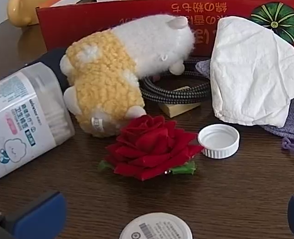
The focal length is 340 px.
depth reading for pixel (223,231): 7.3 inches.
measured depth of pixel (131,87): 10.0 inches.
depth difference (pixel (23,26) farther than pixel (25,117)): 13.6 inches.
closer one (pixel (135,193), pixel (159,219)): Pixel (159,219).
